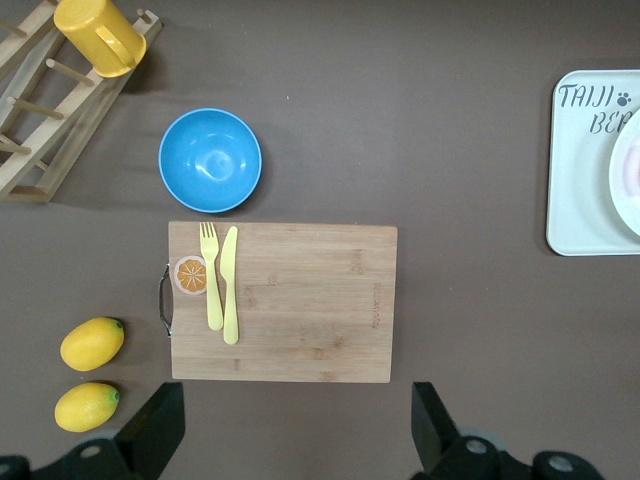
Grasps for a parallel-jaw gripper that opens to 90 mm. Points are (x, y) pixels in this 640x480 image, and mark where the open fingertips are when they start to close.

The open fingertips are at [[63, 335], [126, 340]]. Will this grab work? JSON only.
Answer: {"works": true}

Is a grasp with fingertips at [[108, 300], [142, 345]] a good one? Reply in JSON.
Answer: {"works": false, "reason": "misses"}

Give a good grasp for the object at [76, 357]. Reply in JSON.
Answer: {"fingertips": [[79, 317], [114, 365]]}

